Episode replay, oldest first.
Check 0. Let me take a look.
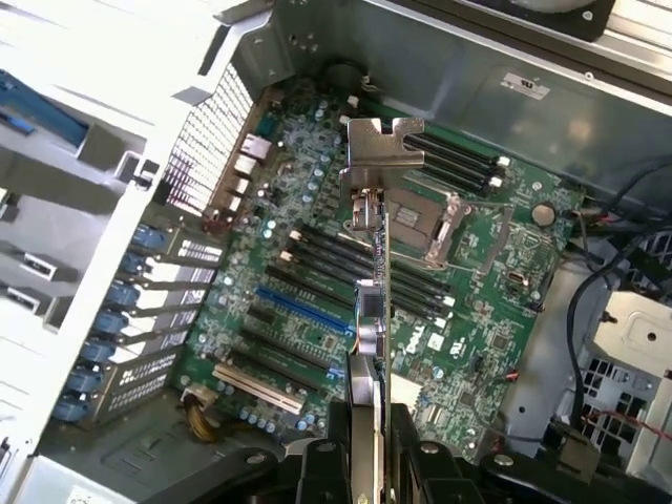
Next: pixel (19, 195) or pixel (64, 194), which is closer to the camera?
pixel (64, 194)
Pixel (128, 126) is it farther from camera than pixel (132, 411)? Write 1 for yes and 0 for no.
1
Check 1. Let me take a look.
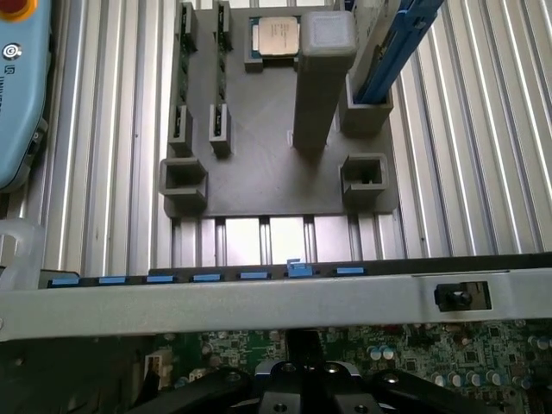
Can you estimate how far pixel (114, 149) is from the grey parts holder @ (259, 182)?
0.145 m
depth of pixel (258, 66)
0.325 m
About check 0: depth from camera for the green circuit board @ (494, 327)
0.365 m
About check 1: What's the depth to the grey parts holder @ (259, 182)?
0.306 m
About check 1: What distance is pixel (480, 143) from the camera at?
0.320 m
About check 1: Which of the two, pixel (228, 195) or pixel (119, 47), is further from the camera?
pixel (119, 47)
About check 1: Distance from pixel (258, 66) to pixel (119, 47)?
0.153 m
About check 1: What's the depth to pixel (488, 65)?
0.342 m
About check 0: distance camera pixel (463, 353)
0.365 m
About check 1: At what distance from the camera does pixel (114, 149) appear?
0.324 m
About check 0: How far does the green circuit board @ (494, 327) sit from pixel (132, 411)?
0.309 m
